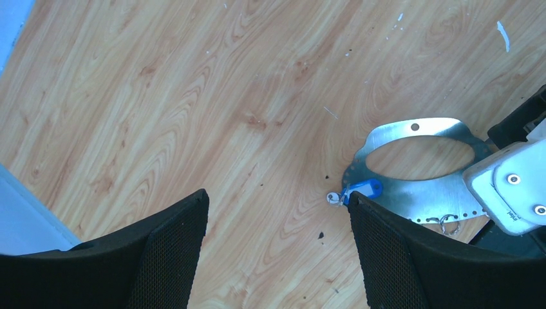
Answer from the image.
the metal plate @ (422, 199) lateral displacement relative to the gripper: right: 6.5 inches
forward gap from the gripper tips along the gripper's axis to the metal plate: 3.4 inches
